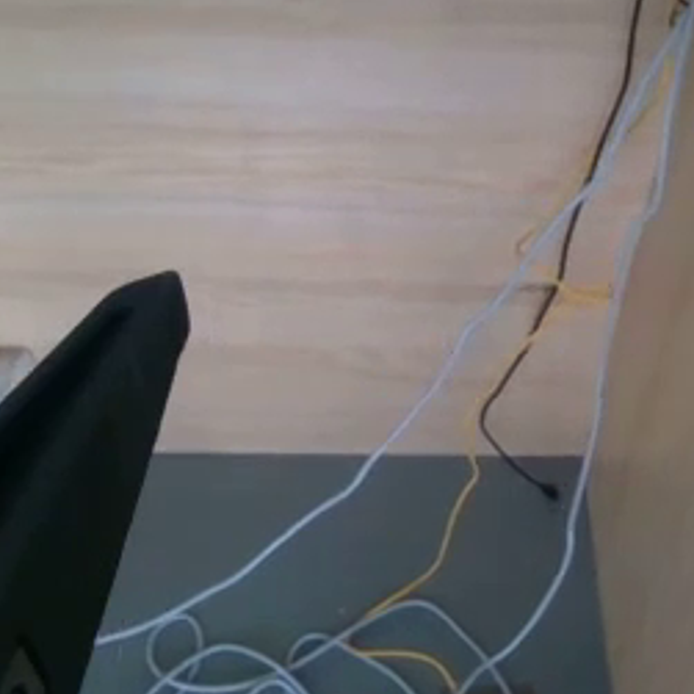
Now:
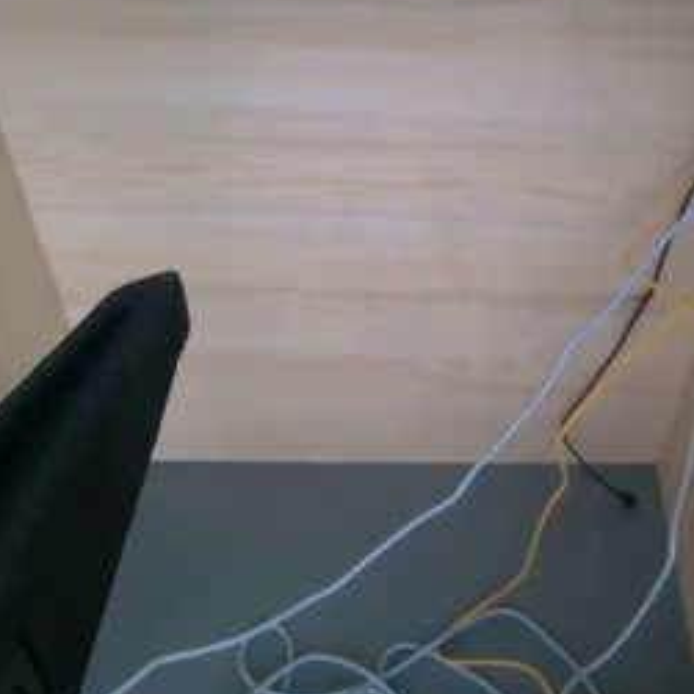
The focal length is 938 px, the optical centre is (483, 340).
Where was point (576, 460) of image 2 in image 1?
[495, 452]
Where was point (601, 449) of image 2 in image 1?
[521, 441]
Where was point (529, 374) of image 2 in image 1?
[443, 365]
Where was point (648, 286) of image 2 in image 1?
[554, 276]
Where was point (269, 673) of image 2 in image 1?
[176, 663]
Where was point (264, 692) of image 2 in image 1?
[169, 682]
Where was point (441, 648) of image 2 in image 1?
[350, 639]
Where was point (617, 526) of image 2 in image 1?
[533, 517]
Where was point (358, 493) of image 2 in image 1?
[278, 484]
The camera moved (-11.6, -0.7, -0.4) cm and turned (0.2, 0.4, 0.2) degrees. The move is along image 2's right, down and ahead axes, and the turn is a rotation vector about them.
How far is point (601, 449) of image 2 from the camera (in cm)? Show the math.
Match in image 1: (521, 441)
Lens distortion: small
Corrected for the turn = (521, 441) rotated by (-0.2, -0.4, -0.2) degrees = (515, 444)
Shift in x = 515 - 601 = -86 px
Pixels from centre = 515 - 483 = 32 px
Depth = (focal length × move right - pixels from centre × move ahead) / shift = (938 × (-11.6) - 32 × (-0.4)) / (-86) = (-10880.8 - (-12.8)) / (-86) = -10868 / (-86) = 126.4 cm
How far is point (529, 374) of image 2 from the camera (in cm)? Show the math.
Match in image 1: (443, 365)
Lens distortion: small
Corrected for the turn = (443, 365) rotated by (-0.2, -0.4, -0.2) degrees = (437, 368)
Shift in x = 437 - 529 = -92 px
Pixels from centre = 437 - 483 = -46 px
Depth = (focal length × move right - pixels from centre × move ahead) / shift = (938 × (-11.6) - (-46) × (-0.4)) / (-92) = (-10880.8 - 18.4) / (-92) = -10899.2 / (-92) = 118.5 cm
